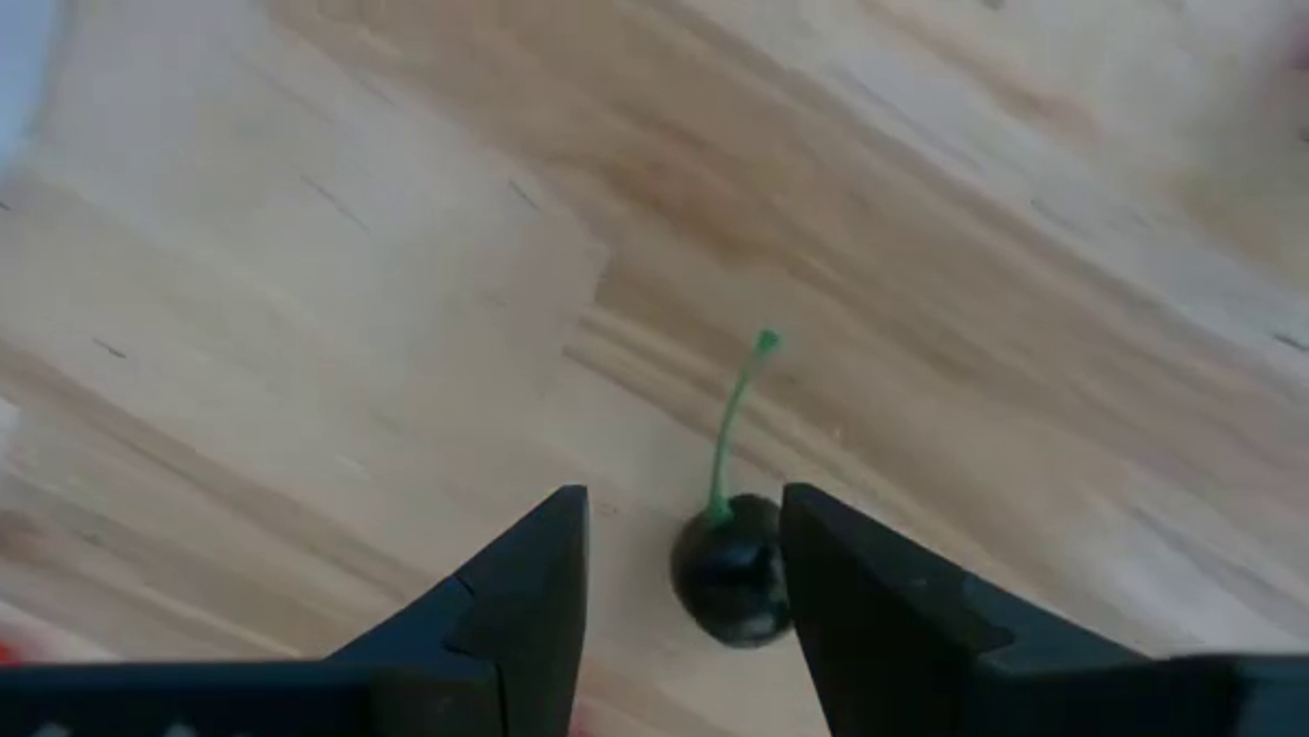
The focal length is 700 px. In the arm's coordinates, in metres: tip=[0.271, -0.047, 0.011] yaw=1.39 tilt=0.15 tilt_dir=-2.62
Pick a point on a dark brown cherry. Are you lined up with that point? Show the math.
Dark brown cherry: at (733, 577)
Where the gripper would land: (695, 460)
Offset right in the image ≈ 0.006 m
Offset up in the image ≈ -0.018 m
Image right, in the arm's axes = (cos(yaw), sin(yaw)) = (cos(1.39), sin(1.39)) = (0.180, 0.984)
Image up, in the arm's axes = (-sin(yaw), cos(yaw)) = (-0.984, 0.180)
Move = offset right * image right + offset up * image up = 0.006 * (0.180, 0.984) + (-0.018) * (-0.984, 0.180) = (0.019, 0.003) m
Target = tip + move = (0.271, -0.047) + (0.019, 0.003) = (0.290, -0.044) m
Length of the move = sqrt(0.019^2 + 0.003^2) = 0.019 m
Lined up (within 0.02 m)? 0.019 < 0.02, so yes
